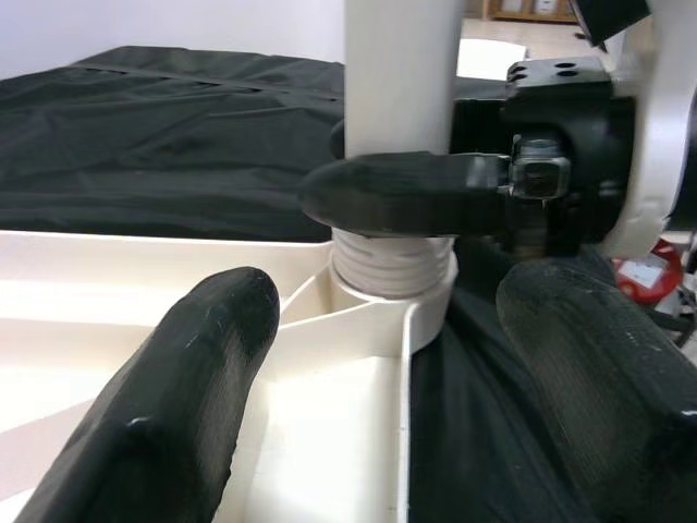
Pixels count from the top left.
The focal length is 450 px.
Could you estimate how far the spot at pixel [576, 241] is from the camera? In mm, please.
134 millimeters
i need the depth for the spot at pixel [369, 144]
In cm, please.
14 centimeters
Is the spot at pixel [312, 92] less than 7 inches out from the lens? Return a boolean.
false
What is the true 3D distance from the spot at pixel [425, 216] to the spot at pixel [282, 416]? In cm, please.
9 centimeters
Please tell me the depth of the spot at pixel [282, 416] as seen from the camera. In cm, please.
16 centimeters
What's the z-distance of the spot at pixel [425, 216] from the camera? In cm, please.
13 centimeters
